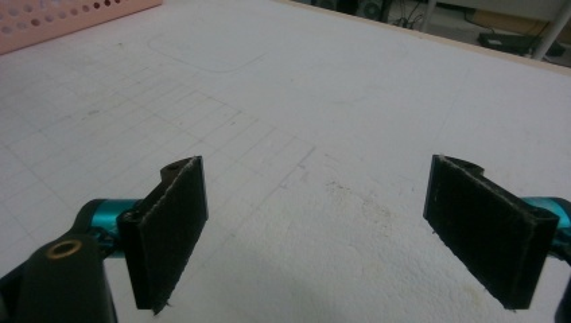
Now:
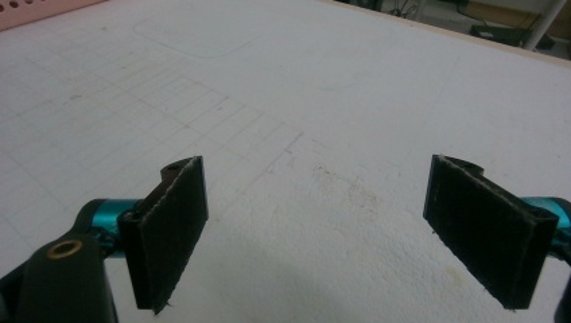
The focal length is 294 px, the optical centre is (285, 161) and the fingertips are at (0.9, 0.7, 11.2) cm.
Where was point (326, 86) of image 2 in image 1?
[337, 100]
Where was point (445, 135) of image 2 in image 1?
[457, 148]
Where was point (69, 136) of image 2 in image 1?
[87, 151]
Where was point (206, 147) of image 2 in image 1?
[220, 162]
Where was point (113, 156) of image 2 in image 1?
[130, 171]
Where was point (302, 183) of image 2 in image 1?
[315, 198]
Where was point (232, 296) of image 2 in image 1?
[248, 313]
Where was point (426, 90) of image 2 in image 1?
[437, 103]
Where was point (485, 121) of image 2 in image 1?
[498, 134]
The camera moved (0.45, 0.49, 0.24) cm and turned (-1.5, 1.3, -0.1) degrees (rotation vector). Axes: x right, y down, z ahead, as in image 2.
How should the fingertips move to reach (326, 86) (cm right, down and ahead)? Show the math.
Match in image 1: (337, 100)
Lens distortion: small
With the camera's turn undone = (337, 100) rotated by (1.5, -1.3, 0.1) degrees = (331, 92)
Parallax in y = 92 - 86 = 6 px, too small to triangulate
Depth ≈ 27.3 cm
Right of the camera = (x - centre x) · depth / focal length = (326 - 285) · 27.3 / 294 = 3.8 cm
Down from the camera = (y - centre y) · depth / focal length = (86 - 161) · 27.3 / 294 = -7.0 cm
From the fingertips = (right, down, depth) - fingertips = (3.8, -7.0, 27.3) - (0.9, 0.7, 11.2) = (2.9, -7.7, 16.1) cm
Would closing now pinch that exact spot? no
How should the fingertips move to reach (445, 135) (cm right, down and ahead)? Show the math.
Match in image 1: (457, 148)
Lens distortion: small
With the camera's turn undone = (457, 148) rotated by (1.5, -1.3, 0.1) degrees = (448, 141)
Parallax in y = 141 - 135 = 6 px, too small to triangulate
Depth ≈ 23.1 cm
Right of the camera = (x - centre x) · depth / focal length = (445 - 285) · 23.1 / 294 = 12.6 cm
Down from the camera = (y - centre y) · depth / focal length = (135 - 161) · 23.1 / 294 = -2.0 cm
From the fingertips = (right, down, depth) - fingertips = (12.6, -2.0, 23.1) - (0.9, 0.7, 11.2) = (11.7, -2.7, 11.9) cm
Would closing now pinch that exact spot? no
